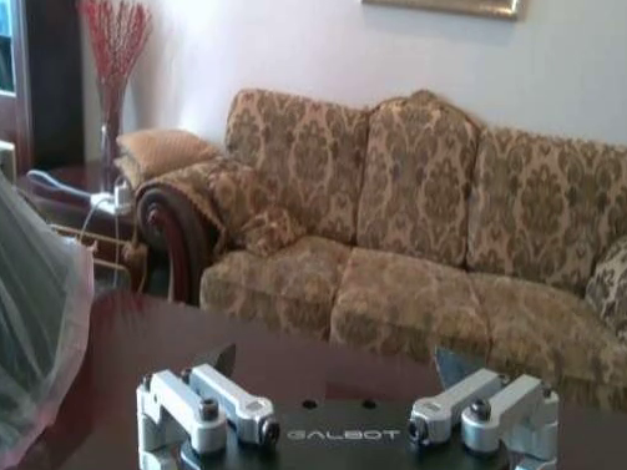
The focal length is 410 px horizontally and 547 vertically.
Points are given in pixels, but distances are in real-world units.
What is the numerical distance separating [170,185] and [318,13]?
1.18m

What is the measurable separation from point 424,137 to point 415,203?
248 millimetres

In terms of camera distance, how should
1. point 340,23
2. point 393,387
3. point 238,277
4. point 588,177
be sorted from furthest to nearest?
point 340,23, point 588,177, point 238,277, point 393,387

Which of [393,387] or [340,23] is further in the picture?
[340,23]

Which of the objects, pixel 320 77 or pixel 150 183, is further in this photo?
pixel 320 77

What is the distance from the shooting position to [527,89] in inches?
82.82

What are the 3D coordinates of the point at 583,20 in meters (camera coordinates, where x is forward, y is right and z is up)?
(2.001, 1.351, 0.804)

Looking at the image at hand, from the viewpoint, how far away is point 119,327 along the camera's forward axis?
3.574ft

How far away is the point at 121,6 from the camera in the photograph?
2442mm

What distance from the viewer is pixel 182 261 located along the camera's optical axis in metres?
1.67

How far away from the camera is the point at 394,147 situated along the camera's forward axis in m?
2.02

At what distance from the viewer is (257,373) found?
1.00 metres

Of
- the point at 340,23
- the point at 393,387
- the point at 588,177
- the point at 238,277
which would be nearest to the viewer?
the point at 393,387

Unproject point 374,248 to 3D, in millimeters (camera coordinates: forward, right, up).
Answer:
(2040, 306, -50)

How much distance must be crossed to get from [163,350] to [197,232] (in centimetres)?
67.1

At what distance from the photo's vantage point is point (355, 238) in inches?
81.50

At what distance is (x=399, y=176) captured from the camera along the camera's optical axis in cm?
201.6

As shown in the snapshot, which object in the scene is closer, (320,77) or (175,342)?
(175,342)

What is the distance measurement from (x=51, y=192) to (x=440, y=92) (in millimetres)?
2037

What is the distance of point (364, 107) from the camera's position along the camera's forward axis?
2120 millimetres

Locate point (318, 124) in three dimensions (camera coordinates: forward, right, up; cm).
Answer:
(207.3, 2.5, 42.9)

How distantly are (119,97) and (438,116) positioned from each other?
1877 mm

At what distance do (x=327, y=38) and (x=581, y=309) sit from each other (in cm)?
160.4
